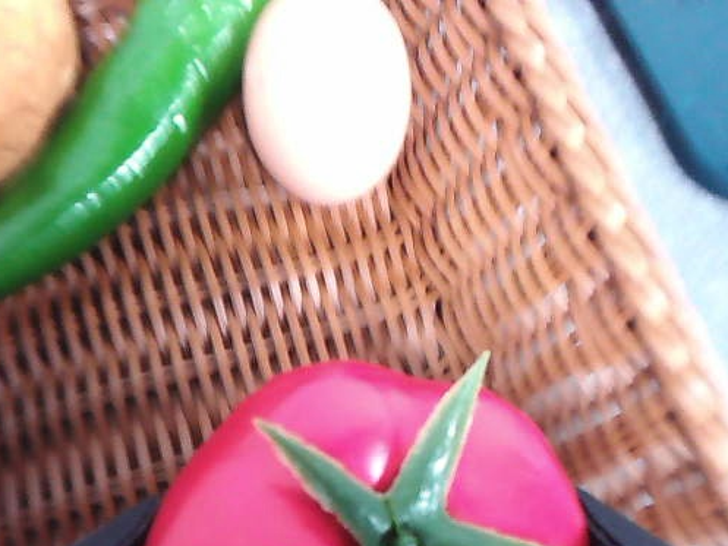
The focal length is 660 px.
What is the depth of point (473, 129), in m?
0.171
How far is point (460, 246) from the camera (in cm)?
18.1
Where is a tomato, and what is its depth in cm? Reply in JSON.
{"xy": [371, 543], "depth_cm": 9.9}
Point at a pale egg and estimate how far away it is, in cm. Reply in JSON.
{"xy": [328, 88], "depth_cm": 16.5}
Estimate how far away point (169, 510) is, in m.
0.114
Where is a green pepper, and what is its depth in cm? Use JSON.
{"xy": [109, 147], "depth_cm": 16.8}
